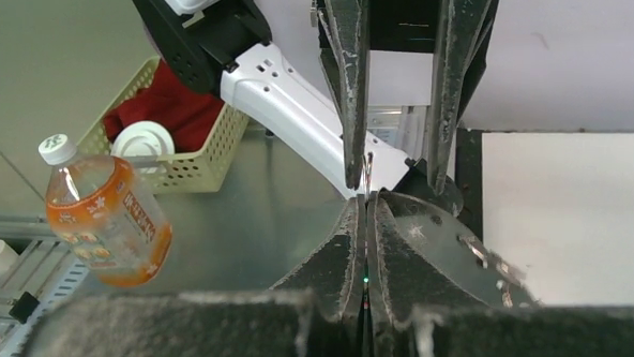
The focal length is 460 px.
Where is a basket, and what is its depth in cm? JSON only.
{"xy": [176, 138], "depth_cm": 71.6}
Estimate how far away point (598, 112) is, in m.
0.705
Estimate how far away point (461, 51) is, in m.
0.156
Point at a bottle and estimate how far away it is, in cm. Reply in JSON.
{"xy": [106, 219], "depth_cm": 48.5}
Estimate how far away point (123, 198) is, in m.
0.507
